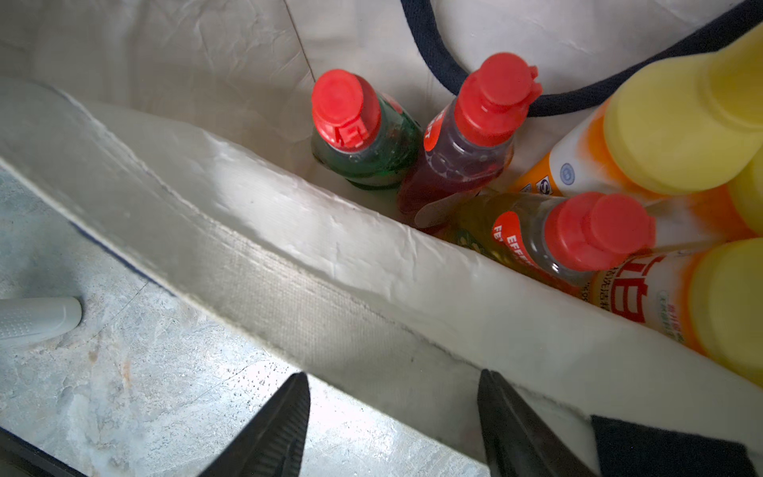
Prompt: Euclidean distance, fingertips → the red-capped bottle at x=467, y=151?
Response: 110 mm

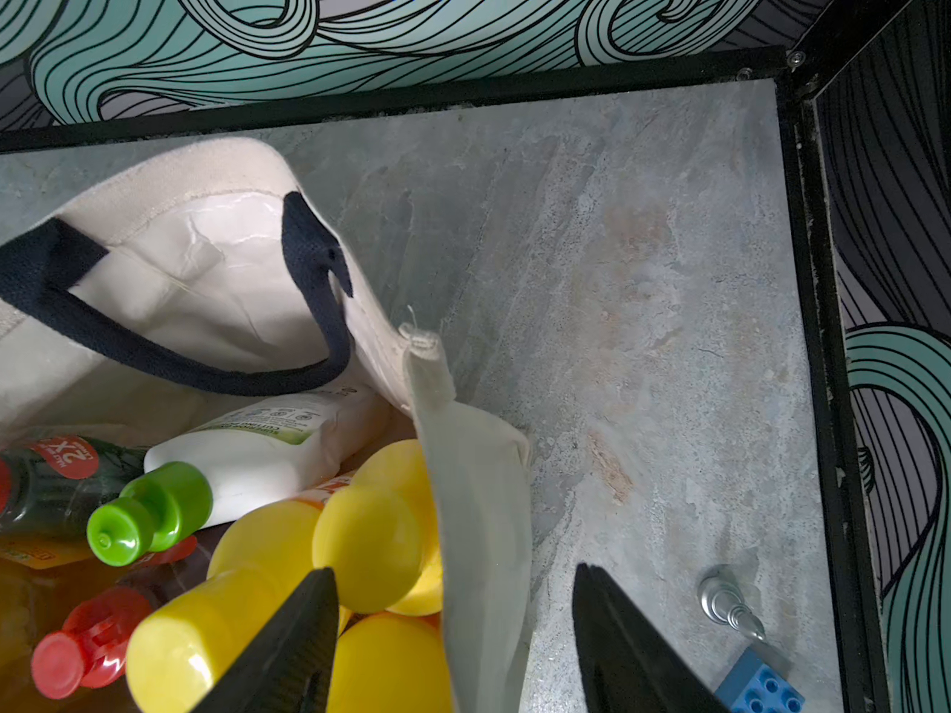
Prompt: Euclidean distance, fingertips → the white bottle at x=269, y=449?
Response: 138 mm

